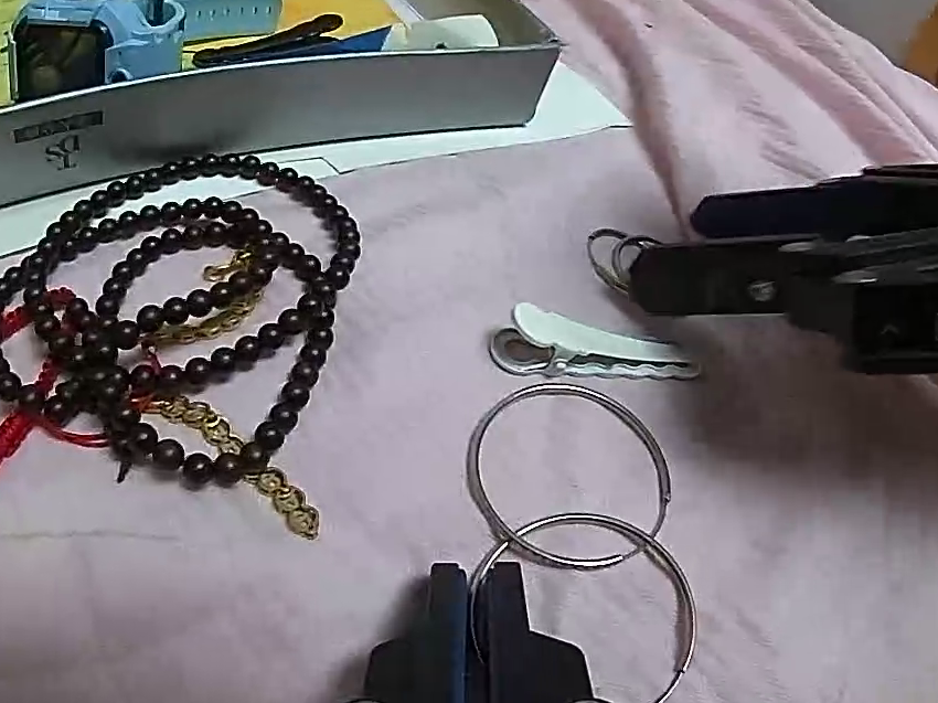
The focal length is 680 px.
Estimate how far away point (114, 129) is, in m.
0.147
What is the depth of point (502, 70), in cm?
20.1
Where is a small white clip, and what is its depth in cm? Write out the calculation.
Pixel: (543, 341)
Edges: (497, 331), (659, 378)
Apparent span = √((659 - 497)² + (378 - 331)²) = 169 px
True span ≈ 4.2 cm
Distance = focal length × true span / apparent span = 680 × 4.2 / 169 = 16.9 cm
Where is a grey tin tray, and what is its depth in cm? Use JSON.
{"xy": [21, 152], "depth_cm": 13.4}
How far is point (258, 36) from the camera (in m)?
0.220
